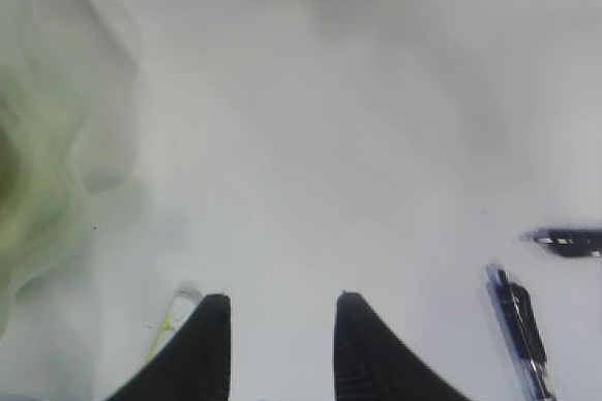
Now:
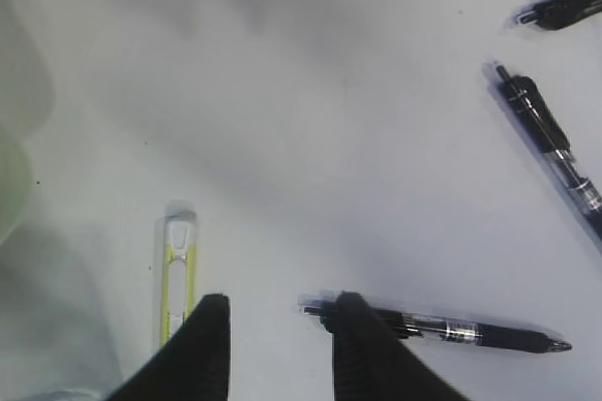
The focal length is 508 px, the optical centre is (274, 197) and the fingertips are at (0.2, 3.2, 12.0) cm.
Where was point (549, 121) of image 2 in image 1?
[532, 333]
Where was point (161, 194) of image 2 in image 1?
[184, 271]
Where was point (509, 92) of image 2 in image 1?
[504, 295]
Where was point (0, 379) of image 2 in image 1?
[1, 374]
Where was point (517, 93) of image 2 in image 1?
[512, 299]
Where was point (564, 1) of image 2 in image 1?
[577, 237]
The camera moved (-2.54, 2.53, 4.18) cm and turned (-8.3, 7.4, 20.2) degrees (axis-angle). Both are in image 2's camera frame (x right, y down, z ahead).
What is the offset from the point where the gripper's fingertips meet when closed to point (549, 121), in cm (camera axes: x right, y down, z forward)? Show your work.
Match in image 1: (532, 333)
Lens distortion: small
Corrected for the turn = (532, 333) rotated by (8.3, -7.4, -20.2) degrees = (468, 174)
Shift in x = 468 - 549 = -81 px
Pixels from centre = 468 - 274 = 194 px
Depth = (focal length * move right - pixels from centre * move ahead) / shift = (508 * (-2.54) - 194 * 4.18) / (-81) = (-1290.32 - 810.92) / (-81) = -2101.24 / (-81) = 25.9 cm
Right of the camera = (x - centre x) * depth / focal length = (549 - 274) * 25.9 / 508 = 14.0 cm
Down from the camera = (y - centre y) * depth / focal length = (121 - 197) * 25.9 / 508 = -3.9 cm
Offset = (right, down, depth) - fingertips = (14.0, -3.9, 25.9) - (0.2, 3.2, 12.0) = (13.8, -7.1, 13.9) cm
Between the fingers? no
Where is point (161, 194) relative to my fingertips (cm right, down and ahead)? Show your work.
Match in image 1: (184, 271)
Lens distortion: small
Corrected for the turn = (184, 271) rotated by (8.3, -7.4, -20.2) degrees = (137, 238)
Shift in y = 238 - 194 = 44 px
Pixels from centre = 238 - 197 = 41 px
Depth = (focal length * move down - pixels from centre * move ahead) / shift = (508 * 2.53 - 41 * 4.18) / 44 = (1285.24 - 171.38) / 44 = 1113.86 / 44 = 25.3 cm
Right of the camera = (x - centre x) * depth / focal length = (161 - 274) * 25.3 / 508 = -5.6 cm
Down from the camera = (y - centre y) * depth / focal length = (194 - 197) * 25.3 / 508 = -0.1 cm
Offset = (right, down, depth) - fingertips = (-5.6, -0.1, 25.3) - (0.2, 3.2, 12.0) = (-5.8, -3.3, 13.3) cm
Between the fingers? no
